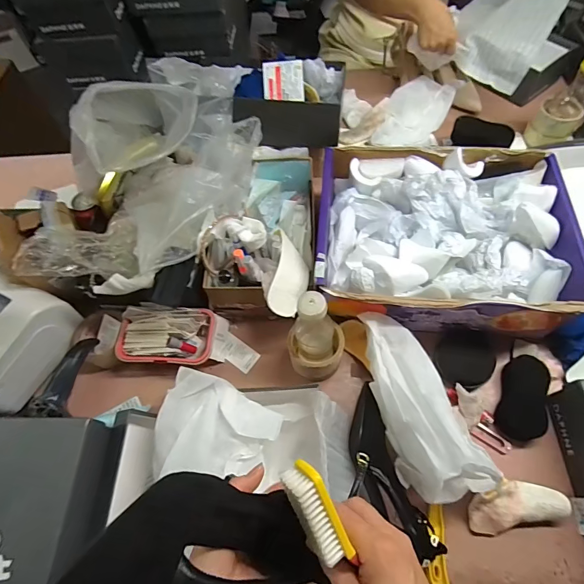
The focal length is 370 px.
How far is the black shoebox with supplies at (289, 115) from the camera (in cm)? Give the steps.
Endpoints: (232, 105), (340, 105)
Actual size ≈ 21.3 cm
Size in the image = 340 − 232 = 108 px
Distance from the camera = focal length × actual size ÷ size in the image = 370 × 21.3 ÷ 108 = 73.0 cm
